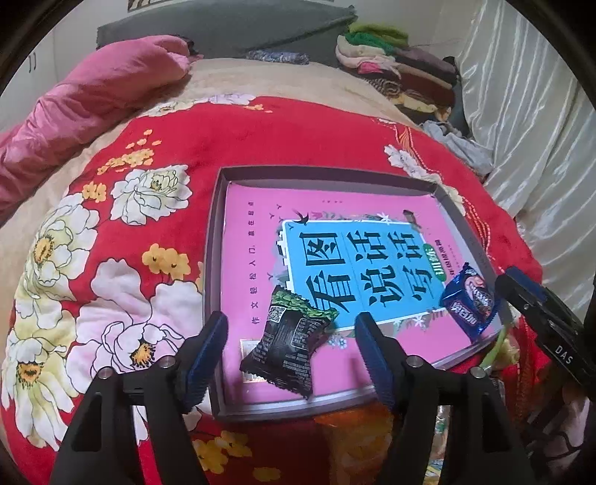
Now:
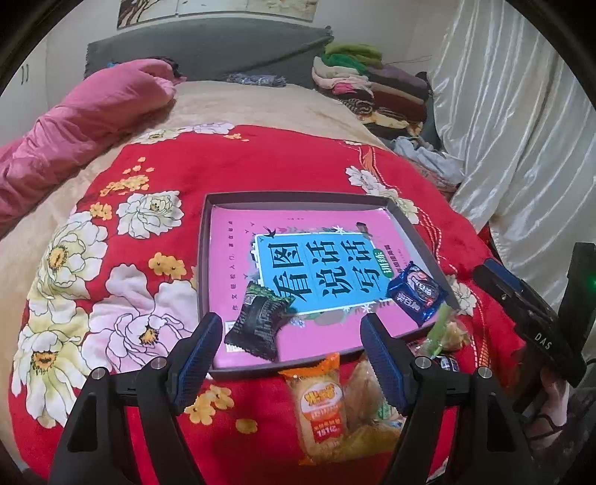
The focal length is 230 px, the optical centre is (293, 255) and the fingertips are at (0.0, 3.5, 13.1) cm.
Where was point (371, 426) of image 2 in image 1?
out of view
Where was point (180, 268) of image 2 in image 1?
[182, 265]
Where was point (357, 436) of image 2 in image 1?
out of view
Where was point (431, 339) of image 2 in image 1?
[485, 360]
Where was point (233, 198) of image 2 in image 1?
[254, 174]
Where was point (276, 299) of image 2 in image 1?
[313, 315]
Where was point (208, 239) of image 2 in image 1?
[222, 224]
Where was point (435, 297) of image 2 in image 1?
[491, 308]
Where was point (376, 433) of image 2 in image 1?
out of view
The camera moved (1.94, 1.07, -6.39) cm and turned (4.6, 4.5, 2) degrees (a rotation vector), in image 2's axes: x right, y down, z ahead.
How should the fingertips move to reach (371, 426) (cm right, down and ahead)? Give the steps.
Match in image 1: out of view, so can't triangulate
Depth: about 11.6 cm
Right of the camera: about 5.2 cm
Down from the camera: about 11.4 cm
From the fingertips = (right, down, depth) - fingertips = (5.2, 11.4, 11.6) - (0.0, 3.5, 13.1) = (5.2, 7.9, -1.5) cm
Would the fingertips close on that exact spot? no
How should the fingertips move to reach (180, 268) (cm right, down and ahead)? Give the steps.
Match in image 1: (182, 265)
Lens distortion: too large to triangulate
Depth: about 22.6 cm
Right of the camera: about -12.2 cm
Down from the camera: about 1.4 cm
From the fingertips = (right, down, depth) - fingertips = (-12.2, 1.4, 22.6) - (0.0, 3.5, 13.1) = (-12.2, -2.1, 9.5) cm
Would the fingertips close on that exact spot? no
